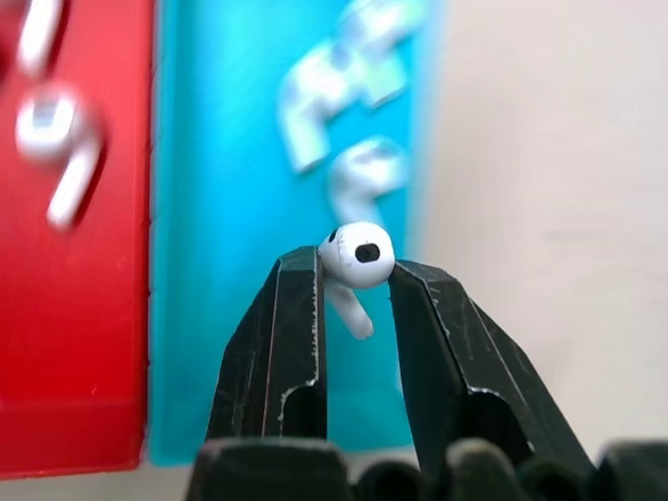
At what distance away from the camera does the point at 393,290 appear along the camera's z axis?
0.322 feet

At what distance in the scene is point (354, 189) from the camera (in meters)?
0.13

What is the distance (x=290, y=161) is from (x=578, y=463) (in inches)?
3.76

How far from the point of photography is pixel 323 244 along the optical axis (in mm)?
102

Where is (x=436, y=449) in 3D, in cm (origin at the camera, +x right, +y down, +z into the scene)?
(1.6, 3.0, 6.9)

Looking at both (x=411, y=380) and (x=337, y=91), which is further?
(x=337, y=91)

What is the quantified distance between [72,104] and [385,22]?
8.3cm

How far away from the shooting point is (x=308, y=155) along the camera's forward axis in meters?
0.12

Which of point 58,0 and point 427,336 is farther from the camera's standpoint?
point 58,0

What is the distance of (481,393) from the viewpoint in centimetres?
6.2

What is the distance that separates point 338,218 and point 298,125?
0.092ft

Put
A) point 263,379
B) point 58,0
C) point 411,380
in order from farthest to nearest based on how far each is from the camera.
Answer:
1. point 58,0
2. point 411,380
3. point 263,379

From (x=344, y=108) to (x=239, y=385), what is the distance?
0.290 ft

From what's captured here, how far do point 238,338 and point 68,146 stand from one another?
7.1 centimetres

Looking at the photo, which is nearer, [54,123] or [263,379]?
[263,379]

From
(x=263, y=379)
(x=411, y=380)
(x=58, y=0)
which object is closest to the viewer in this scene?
(x=263, y=379)

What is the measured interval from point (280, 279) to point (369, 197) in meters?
0.06

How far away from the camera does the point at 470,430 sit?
0.212 ft

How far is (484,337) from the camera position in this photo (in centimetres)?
7.0

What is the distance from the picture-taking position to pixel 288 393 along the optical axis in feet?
0.19

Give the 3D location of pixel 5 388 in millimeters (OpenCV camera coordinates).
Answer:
(-81, 34, 108)

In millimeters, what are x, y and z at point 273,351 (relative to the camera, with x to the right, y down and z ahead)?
(-9, 14, 65)

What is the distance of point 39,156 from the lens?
0.337ft
